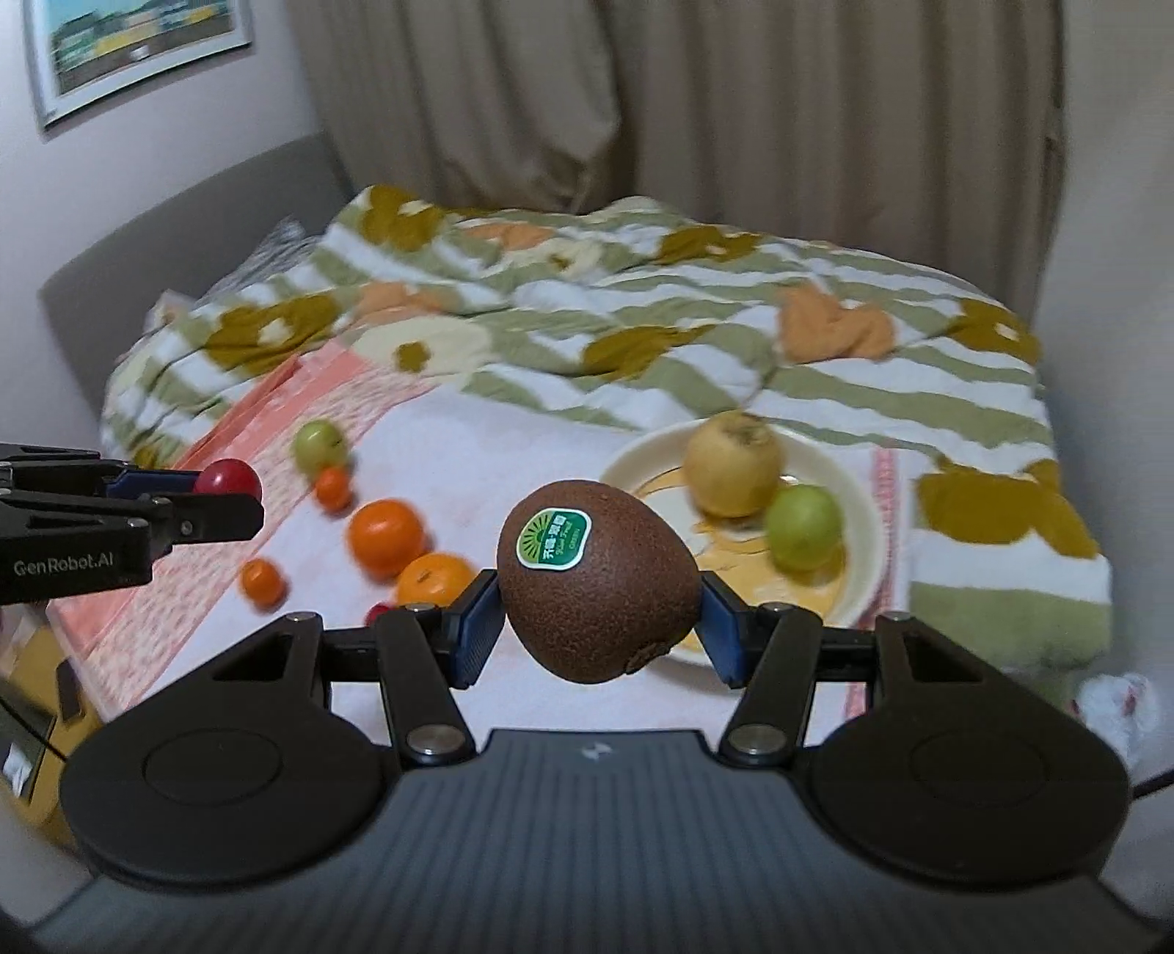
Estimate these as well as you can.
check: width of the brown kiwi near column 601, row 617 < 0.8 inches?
no

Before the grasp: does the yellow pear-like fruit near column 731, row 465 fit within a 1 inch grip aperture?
no

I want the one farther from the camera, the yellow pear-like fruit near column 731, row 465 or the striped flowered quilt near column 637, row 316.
the striped flowered quilt

